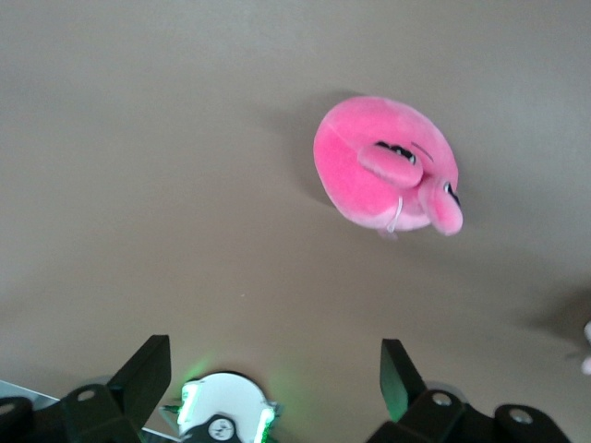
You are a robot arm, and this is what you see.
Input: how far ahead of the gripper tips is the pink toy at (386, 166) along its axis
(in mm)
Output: 167
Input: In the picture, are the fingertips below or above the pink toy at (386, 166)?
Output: below
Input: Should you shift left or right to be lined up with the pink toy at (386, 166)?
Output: right
